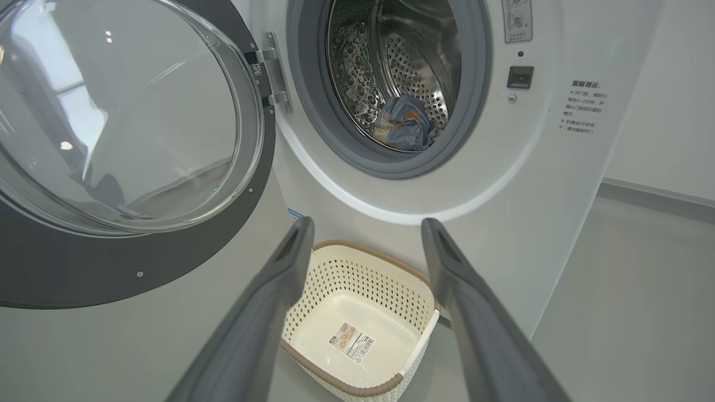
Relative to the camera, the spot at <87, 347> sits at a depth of 55.3 cm.
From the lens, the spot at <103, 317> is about 60.6 cm away.
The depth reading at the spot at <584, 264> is 60.0 cm.
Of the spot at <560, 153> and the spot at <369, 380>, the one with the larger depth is the spot at <369, 380>.
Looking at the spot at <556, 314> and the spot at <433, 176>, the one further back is the spot at <556, 314>.
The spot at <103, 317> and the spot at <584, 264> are 109.6 cm apart.
